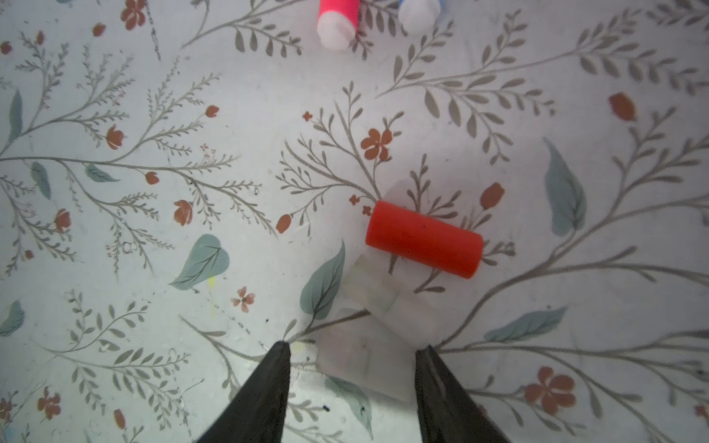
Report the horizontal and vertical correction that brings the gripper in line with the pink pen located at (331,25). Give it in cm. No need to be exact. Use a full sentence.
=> For a straight-on approach to the pink pen located at (331,25), shift the end effector 1 cm to the left and 11 cm up.
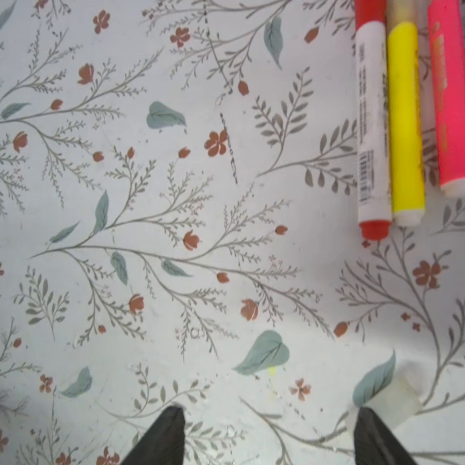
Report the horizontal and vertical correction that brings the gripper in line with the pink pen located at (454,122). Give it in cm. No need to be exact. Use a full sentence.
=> For a straight-on approach to the pink pen located at (454,122), shift the end effector 9 cm to the right and 8 cm up.
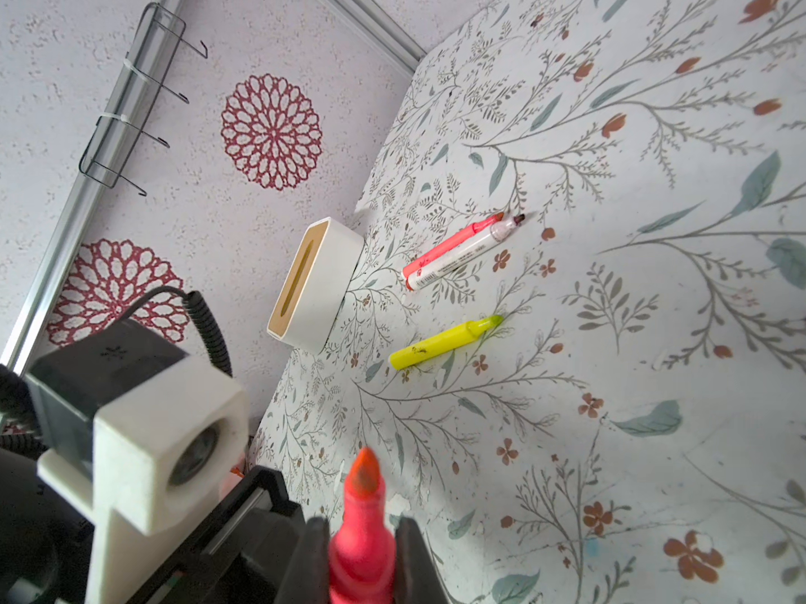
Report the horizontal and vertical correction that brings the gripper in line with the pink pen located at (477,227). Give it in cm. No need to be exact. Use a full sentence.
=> For a straight-on approach to the pink pen located at (477,227), shift the end effector 10 cm to the right and 1 cm up.
